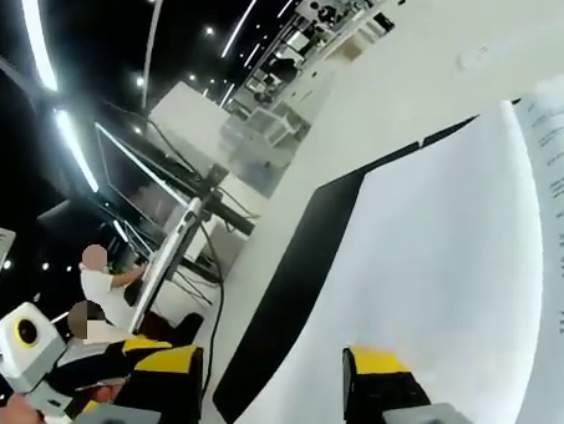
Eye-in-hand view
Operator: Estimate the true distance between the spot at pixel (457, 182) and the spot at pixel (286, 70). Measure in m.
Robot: My estimate is 4.989 meters.
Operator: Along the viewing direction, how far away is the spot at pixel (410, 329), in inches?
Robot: Around 4.9 inches.
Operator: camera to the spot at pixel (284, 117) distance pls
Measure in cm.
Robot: I'd say 298.6 centimeters.
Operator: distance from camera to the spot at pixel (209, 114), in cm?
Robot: 431.5 centimeters, roughly.
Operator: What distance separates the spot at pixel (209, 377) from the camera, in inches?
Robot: 11.1 inches or so.
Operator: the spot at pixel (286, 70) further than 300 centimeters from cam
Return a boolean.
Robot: true
